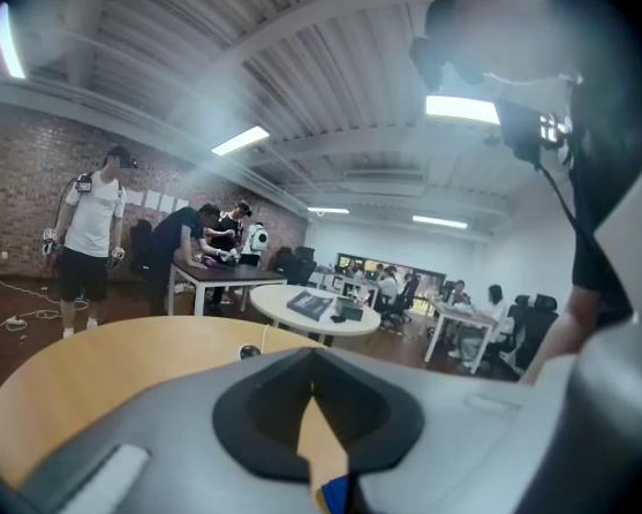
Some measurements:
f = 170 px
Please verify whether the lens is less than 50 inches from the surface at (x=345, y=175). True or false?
False
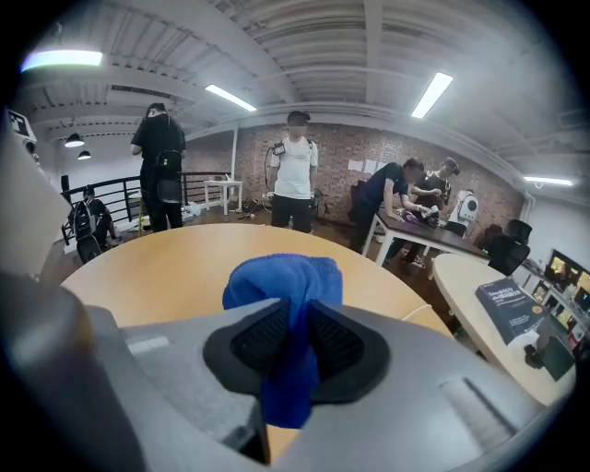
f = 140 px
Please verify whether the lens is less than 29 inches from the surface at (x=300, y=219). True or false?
False
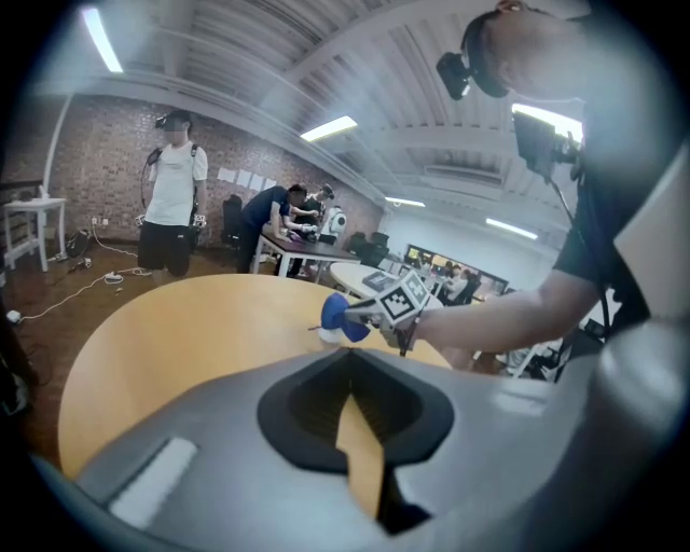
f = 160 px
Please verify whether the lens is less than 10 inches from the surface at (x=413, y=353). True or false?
False
